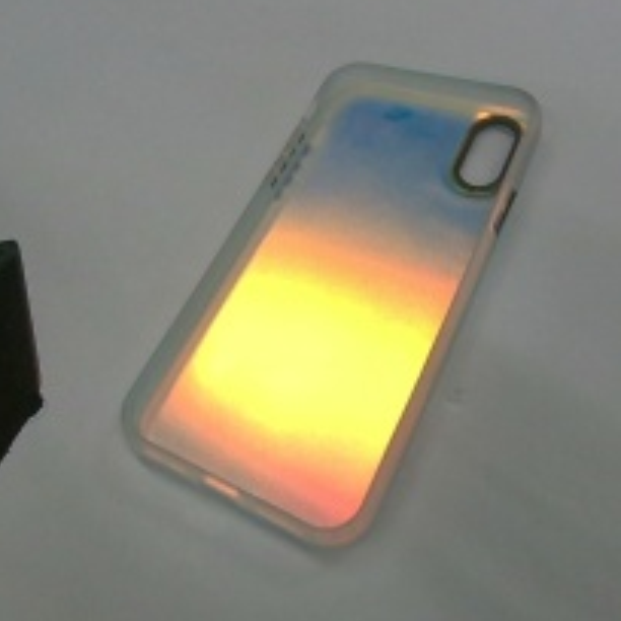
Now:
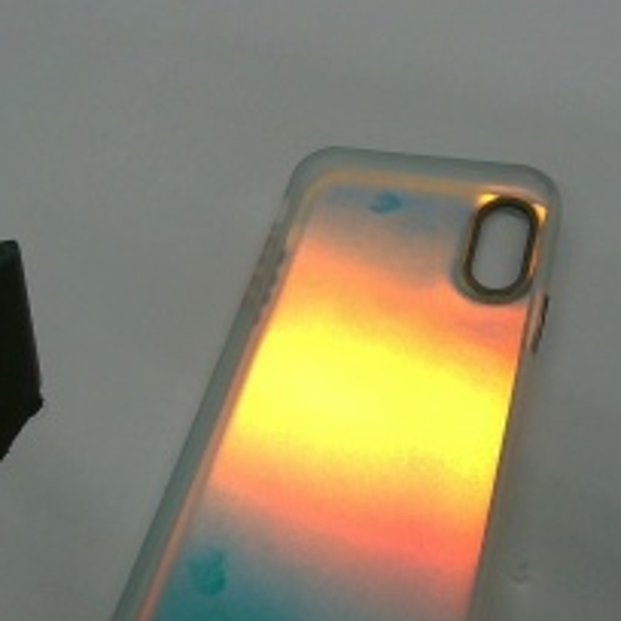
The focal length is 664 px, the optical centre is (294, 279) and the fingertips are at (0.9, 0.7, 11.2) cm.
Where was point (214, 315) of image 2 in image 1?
[243, 189]
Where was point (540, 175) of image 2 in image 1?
[528, 97]
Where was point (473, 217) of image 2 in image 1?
[468, 130]
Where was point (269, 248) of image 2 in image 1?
[296, 138]
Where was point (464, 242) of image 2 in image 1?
[457, 149]
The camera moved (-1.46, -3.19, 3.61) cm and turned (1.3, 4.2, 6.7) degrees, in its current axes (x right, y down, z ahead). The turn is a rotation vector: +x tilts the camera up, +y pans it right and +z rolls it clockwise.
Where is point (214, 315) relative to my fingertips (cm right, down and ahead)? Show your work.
In image 1: (243, 189)
Lens distortion: small
Without the rotation = (243, 189) rotated by (-1.3, -4.2, -6.7) degrees = (185, 213)
Disparity in y = 213 - 315 = -102 px
Pixels from centre = 213 - 279 = -66 px
Depth = (focal length × move down - pixels from centre × move ahead) / disparity = (664 × (-3.19) - (-66) × 3.61) / (-102) = (-2118.16 - (-238.26)) / (-102) = -1879.9 / (-102) = 18.4 cm
Right of the camera = (x - centre x) × depth / focal length = (214 - 294) × 18.4 / 664 = -2.2 cm
Down from the camera = (y - centre y) × depth / focal length = (315 - 279) × 18.4 / 664 = 1.0 cm
From the fingertips = (right, down, depth) - fingertips = (-2.2, 1.0, 18.4) - (0.9, 0.7, 11.2) = (-3.1, 0.3, 7.2) cm
Between the fingers? no
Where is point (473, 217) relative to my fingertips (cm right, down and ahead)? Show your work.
In image 1: (468, 130)
Lens distortion: small
Without the rotation = (468, 130) rotated by (-1.3, -4.2, -6.7) degrees = (399, 132)
Disparity in y = 132 - 217 = -85 px
Pixels from centre = 132 - 279 = -147 px
Depth = (focal length × move down - pixels from centre × move ahead) / disparity = (664 × (-3.19) - (-147) × 3.61) / (-85) = (-2118.16 - (-530.67)) / (-85) = -1587.49 / (-85) = 18.7 cm
Right of the camera = (x - centre x) × depth / focal length = (473 - 294) × 18.7 / 664 = 5.0 cm
Down from the camera = (y - centre y) × depth / focal length = (217 - 279) × 18.7 / 664 = -1.7 cm
From the fingertips = (right, down, depth) - fingertips = (5.0, -1.7, 18.7) - (0.9, 0.7, 11.2) = (4.1, -2.4, 7.5) cm
Between the fingers? no
